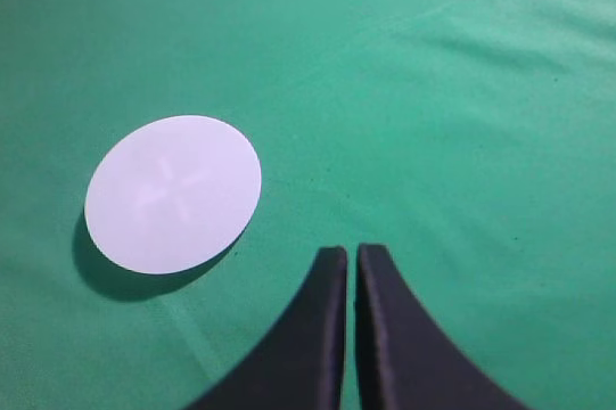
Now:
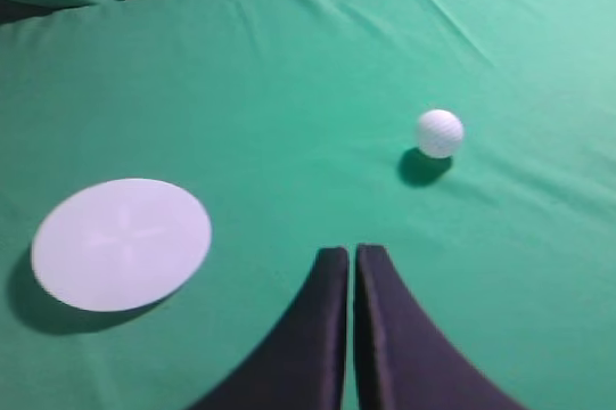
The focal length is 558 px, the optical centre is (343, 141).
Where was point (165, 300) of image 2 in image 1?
[233, 246]
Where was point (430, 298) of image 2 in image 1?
[510, 198]
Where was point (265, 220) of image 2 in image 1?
[313, 139]
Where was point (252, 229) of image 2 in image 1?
[301, 152]
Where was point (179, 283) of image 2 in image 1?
[242, 227]
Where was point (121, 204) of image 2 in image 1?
[159, 150]
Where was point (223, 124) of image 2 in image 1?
[241, 31]
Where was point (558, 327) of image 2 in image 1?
out of view
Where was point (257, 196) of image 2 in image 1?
[298, 112]
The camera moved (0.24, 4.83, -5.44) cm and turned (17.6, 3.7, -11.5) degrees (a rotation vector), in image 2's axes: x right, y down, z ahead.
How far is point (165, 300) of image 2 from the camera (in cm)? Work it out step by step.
Same point in image 1: (233, 246)
Lens distortion: small
Without the rotation = (233, 246) rotated by (-17.6, -3.7, 11.5) degrees = (141, 411)
Shift in y = 411 − 300 = 111 px
Pixels from centre = 411 − 141 = 270 px
Depth = (focal length × move down − pixels from centre × move ahead) ÷ shift = (558 × 4.83 − 270 × (-5.44)) ÷ 111 = (2695.14 − (-1468.8)) ÷ 111 = 4163.94 ÷ 111 = 37.5 cm
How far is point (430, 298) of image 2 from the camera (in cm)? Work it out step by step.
Same point in image 1: (510, 198)
Lens distortion: small
Without the rotation = (510, 198) rotated by (-17.6, -3.7, 11.5) degrees = (451, 411)
Shift in y = 411 − 298 = 113 px
Pixels from centre = 411 − 141 = 270 px
Depth = (focal length × move down − pixels from centre × move ahead) ÷ shift = (558 × 4.83 − 270 × (-5.44)) ÷ 113 = (2695.14 − (-1468.8)) ÷ 113 = 4163.94 ÷ 113 = 36.8 cm
